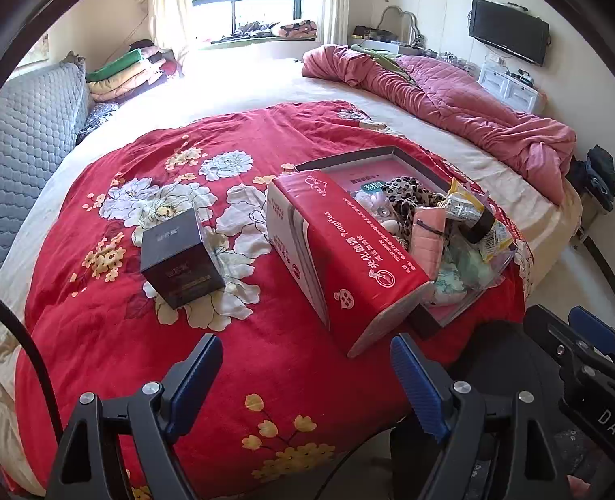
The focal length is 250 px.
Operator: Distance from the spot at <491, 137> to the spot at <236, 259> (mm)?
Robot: 784 mm
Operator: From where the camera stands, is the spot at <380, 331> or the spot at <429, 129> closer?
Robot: The spot at <380, 331>
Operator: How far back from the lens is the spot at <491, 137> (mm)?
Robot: 549 mm
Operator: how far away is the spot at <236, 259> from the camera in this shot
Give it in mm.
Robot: 295 mm
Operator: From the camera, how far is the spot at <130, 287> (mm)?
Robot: 262 mm
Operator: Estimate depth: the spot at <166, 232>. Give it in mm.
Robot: 245 mm
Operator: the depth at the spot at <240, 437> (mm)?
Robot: 167 mm
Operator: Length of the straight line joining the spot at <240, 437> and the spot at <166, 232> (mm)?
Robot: 223 mm
